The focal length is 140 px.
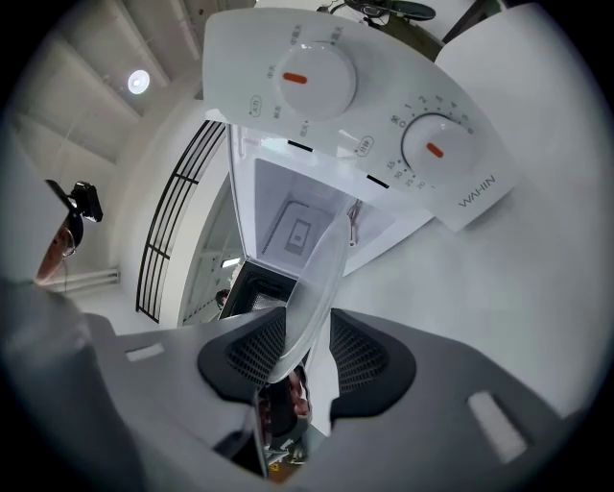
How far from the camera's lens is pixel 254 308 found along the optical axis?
328 mm

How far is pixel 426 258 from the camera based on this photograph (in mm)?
148

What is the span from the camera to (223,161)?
2018 millimetres

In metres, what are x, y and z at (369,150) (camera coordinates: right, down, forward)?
(0.037, -0.056, 0.076)

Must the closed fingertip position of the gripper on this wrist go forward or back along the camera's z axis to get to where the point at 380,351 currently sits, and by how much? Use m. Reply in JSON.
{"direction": "back", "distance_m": 0.049}

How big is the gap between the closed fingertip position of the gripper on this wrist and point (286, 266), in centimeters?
27.6

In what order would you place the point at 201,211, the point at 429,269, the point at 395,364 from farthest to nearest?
the point at 201,211 > the point at 429,269 > the point at 395,364

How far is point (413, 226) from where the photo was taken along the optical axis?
5.77 inches

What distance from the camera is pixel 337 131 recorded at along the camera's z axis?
0.071 m

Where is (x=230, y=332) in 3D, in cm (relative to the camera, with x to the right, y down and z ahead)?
(-4.2, 4.9, 6.5)

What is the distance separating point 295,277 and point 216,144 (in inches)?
116.84

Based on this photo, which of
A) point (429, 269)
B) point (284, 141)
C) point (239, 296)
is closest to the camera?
point (284, 141)

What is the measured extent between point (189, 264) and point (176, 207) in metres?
1.018

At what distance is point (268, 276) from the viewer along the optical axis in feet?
1.181

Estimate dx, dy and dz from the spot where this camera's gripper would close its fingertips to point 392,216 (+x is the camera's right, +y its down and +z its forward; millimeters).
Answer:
(101, -81, 40)

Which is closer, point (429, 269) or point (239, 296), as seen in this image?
point (429, 269)

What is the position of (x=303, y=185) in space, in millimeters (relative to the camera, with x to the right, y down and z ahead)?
(-16, -177, 442)

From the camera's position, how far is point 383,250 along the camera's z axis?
201 millimetres

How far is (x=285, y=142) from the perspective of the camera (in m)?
0.112

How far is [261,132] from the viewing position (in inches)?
4.19

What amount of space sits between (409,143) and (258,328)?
0.135m

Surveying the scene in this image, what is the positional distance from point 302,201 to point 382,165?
1.398 feet

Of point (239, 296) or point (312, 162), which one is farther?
point (239, 296)

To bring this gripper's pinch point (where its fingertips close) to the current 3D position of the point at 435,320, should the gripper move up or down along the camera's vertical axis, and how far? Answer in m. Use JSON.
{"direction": "down", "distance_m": 0.031}

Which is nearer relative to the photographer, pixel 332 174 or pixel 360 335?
pixel 360 335

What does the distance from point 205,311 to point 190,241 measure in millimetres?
1772

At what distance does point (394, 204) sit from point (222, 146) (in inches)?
116.94
